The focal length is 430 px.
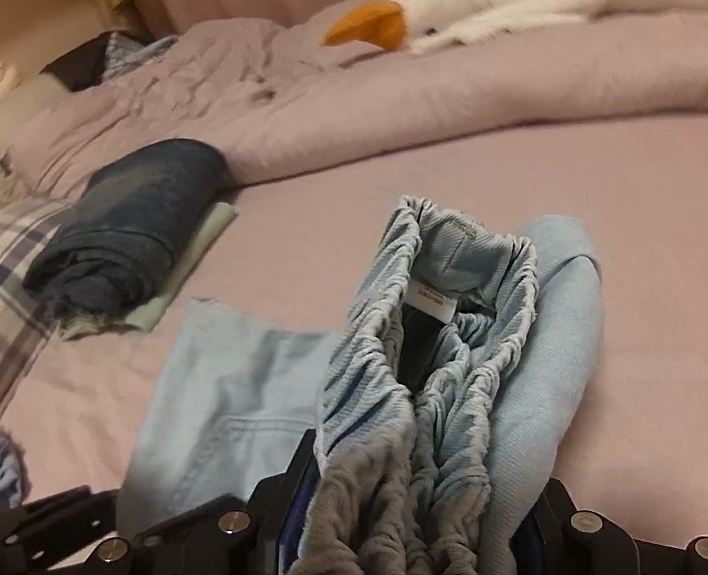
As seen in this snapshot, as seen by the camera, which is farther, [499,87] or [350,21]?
[350,21]

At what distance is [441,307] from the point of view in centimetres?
11.8

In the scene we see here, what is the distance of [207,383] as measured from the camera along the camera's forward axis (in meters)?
0.191

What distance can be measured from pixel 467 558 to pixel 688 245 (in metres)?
0.225

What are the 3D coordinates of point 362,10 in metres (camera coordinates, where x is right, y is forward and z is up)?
(-0.003, 0.547, 0.417)

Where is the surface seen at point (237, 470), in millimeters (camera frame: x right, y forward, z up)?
(-52, 167, -76)

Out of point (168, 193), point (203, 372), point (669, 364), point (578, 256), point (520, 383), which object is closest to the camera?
point (520, 383)

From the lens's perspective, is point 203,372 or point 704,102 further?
point 704,102

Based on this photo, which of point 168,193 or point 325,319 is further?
point 168,193

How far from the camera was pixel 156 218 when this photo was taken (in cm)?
38.8

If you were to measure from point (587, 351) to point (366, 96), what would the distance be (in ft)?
1.293

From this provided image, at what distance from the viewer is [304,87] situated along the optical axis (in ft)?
1.706

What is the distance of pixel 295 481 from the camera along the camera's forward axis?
0.084 m

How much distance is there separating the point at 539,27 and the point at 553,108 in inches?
5.25

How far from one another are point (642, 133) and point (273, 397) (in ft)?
1.147

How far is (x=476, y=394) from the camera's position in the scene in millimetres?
90

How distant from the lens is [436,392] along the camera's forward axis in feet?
0.316

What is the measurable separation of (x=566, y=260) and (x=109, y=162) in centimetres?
78.4

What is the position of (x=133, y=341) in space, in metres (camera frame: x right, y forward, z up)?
(-0.215, 0.375, -0.046)

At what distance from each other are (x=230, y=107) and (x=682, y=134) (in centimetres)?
59.1

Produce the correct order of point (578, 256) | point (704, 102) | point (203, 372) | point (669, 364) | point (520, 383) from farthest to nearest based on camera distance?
point (704, 102) → point (203, 372) → point (669, 364) → point (578, 256) → point (520, 383)

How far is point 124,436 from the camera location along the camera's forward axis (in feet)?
0.908

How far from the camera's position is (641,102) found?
0.304 metres
